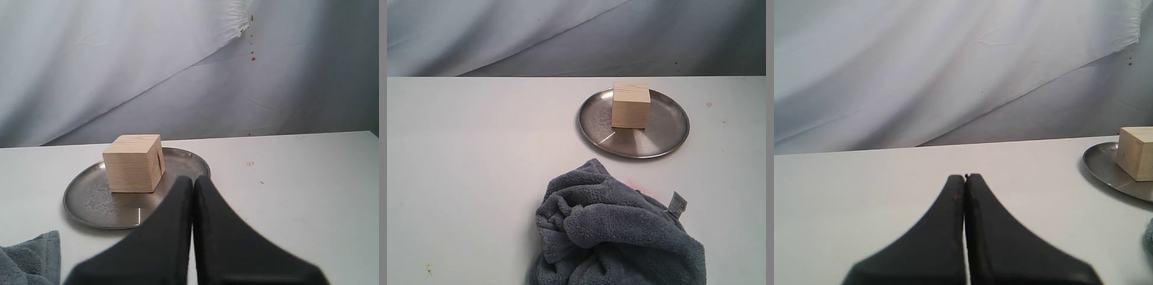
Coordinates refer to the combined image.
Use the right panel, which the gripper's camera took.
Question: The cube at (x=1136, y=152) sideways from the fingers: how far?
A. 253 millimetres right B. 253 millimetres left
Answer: A.

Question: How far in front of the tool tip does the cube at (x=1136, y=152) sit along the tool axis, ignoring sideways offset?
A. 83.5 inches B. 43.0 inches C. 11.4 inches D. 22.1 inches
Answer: C.

